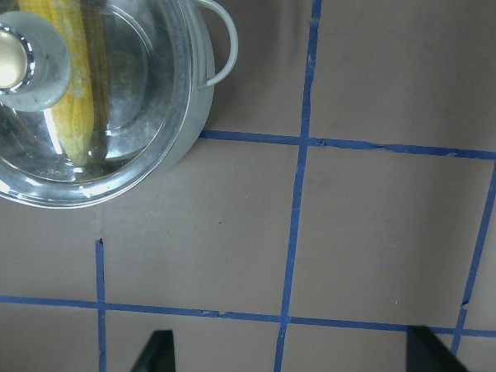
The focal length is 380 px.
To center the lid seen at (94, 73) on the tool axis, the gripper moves 16.9 cm left and 15.2 cm up.
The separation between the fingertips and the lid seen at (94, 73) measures 31.6 cm.
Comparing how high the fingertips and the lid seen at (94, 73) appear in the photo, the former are lower.
